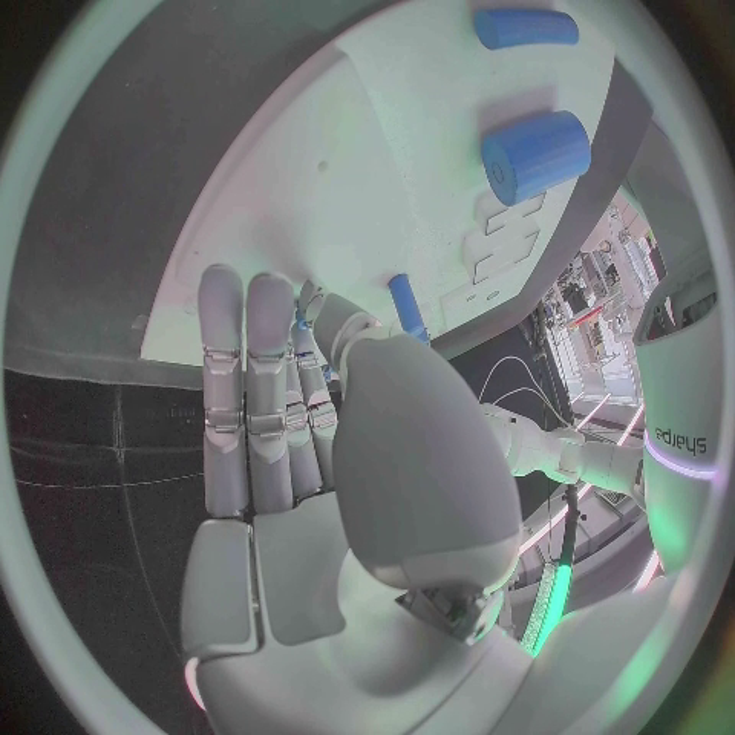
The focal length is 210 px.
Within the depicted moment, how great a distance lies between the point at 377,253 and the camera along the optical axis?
0.14 m

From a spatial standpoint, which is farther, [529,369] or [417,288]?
[529,369]

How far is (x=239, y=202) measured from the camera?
7.5 centimetres

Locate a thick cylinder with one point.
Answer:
[538, 153]

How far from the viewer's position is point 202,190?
6.3 centimetres

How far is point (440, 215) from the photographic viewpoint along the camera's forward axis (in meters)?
0.12

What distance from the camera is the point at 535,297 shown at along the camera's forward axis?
1.283 feet

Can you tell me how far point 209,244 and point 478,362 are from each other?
81.2 centimetres

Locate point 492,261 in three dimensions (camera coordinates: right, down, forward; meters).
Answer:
(0.117, -0.075, 0.151)

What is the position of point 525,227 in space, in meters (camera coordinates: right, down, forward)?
(0.138, -0.093, 0.124)

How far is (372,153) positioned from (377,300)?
0.386ft

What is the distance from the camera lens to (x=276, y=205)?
8.5 cm

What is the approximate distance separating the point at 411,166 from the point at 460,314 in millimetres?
252

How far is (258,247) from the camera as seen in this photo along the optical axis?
0.10 metres

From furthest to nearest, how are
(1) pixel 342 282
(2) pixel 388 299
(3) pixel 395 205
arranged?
(2) pixel 388 299
(1) pixel 342 282
(3) pixel 395 205

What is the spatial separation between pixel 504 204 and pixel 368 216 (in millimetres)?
80

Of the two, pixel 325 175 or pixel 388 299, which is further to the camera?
pixel 388 299

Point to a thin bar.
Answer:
(525, 28)

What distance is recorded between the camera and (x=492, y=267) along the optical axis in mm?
160
